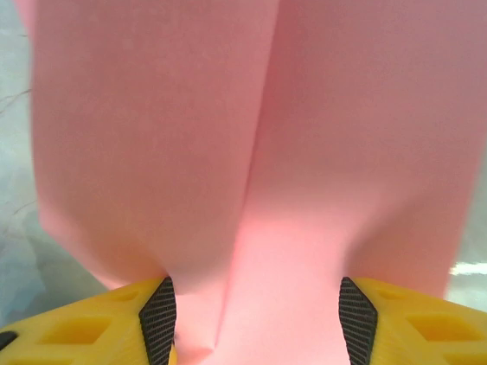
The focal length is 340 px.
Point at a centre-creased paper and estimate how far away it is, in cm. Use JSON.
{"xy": [256, 130], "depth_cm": 8.0}
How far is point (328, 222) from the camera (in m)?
0.089
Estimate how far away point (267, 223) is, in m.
0.093
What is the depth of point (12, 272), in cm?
13.6
